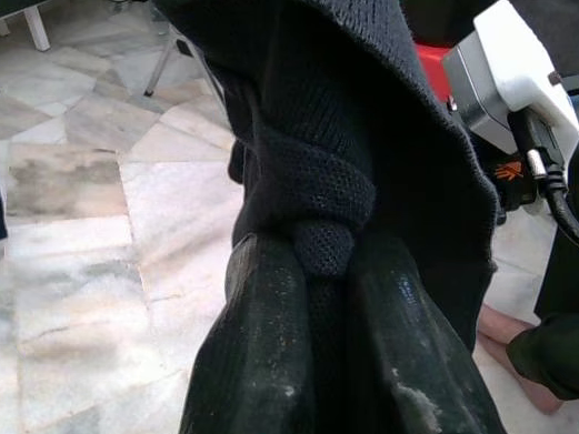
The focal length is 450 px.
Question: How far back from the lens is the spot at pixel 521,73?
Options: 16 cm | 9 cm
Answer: 16 cm

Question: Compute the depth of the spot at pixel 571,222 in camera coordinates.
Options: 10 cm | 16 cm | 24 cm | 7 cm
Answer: 16 cm

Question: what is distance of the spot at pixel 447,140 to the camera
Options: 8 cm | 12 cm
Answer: 8 cm

